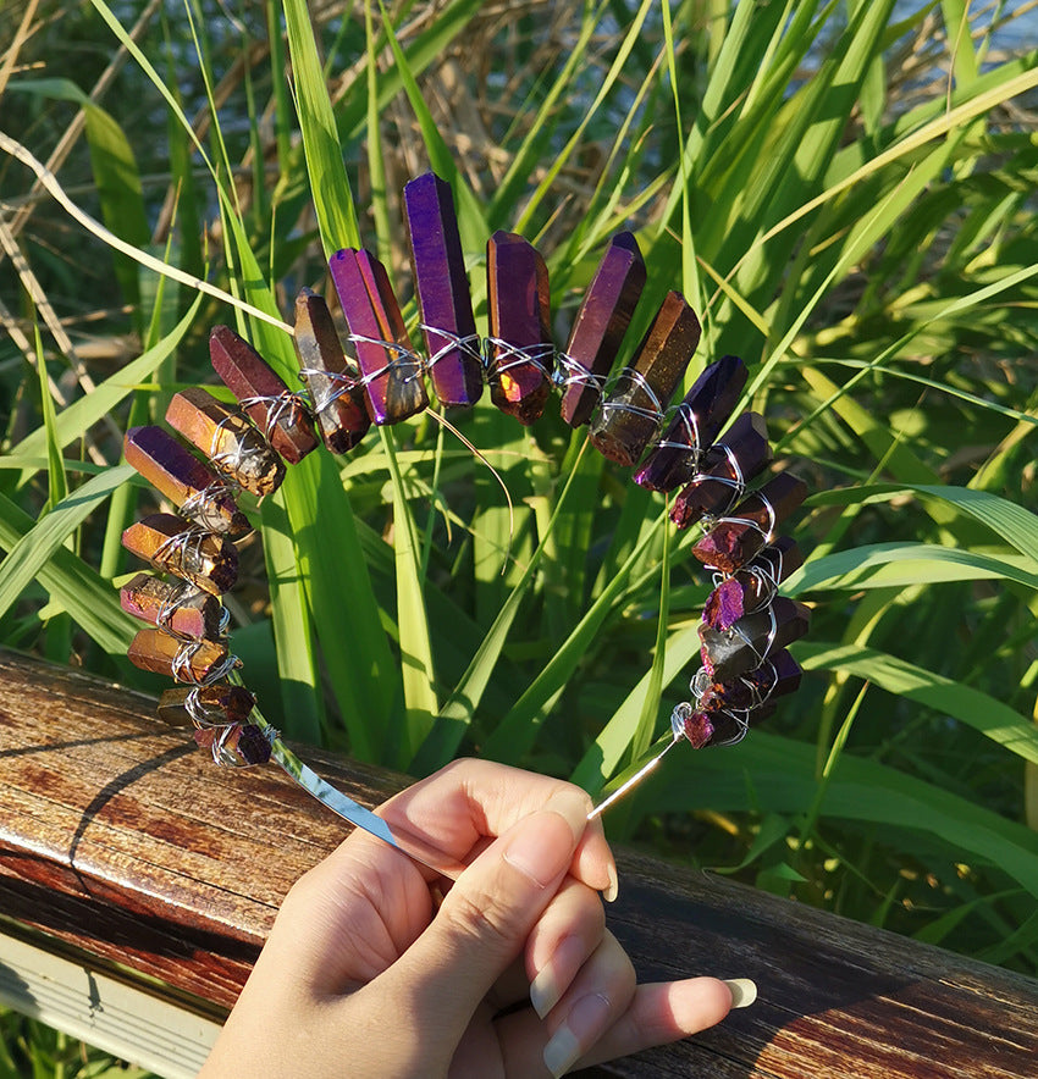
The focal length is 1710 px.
The range from the camera to the spot at pixel (710,388) is 395 mm.
The range from the camera to the crystal crown headband at (457,382) is 390 mm.
The range from the camera to the iridescent crystal shard at (443,292) is 386 mm.
The range from the camera to the spot at pixel (121,873) is 398 mm.
The range from the camera to the spot at pixel (424,200) is 381 mm.
The range from the camera to the spot at pixel (318,897) is 365 mm.
In the real scene, the crystal crown headband at (457,382) and the iridescent crystal shard at (443,292) are separated by 21 mm, point to point.
The actual distance between the spot at pixel (121,873) and the spot at pixel (318,897) is close to 60 mm.
